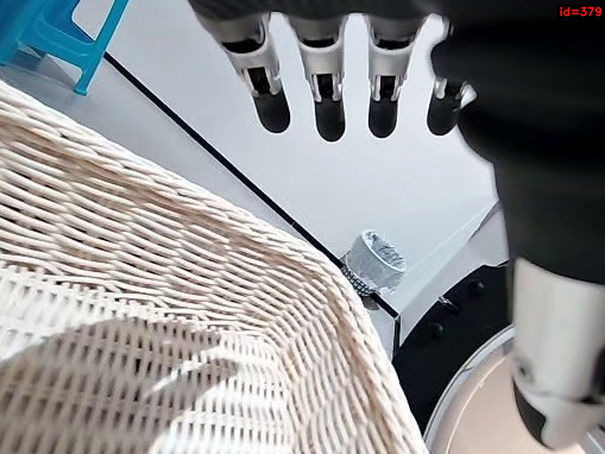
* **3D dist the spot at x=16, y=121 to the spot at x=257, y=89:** 93 millimeters
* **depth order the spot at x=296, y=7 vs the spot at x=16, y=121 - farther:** the spot at x=16, y=121
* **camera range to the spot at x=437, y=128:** 159 millimeters
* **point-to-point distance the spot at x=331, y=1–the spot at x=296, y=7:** 7 millimeters
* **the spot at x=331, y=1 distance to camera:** 70 millimeters
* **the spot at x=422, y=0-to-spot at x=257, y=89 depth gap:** 93 millimeters
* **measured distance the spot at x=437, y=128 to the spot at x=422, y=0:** 109 millimeters
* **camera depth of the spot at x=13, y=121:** 155 millimeters
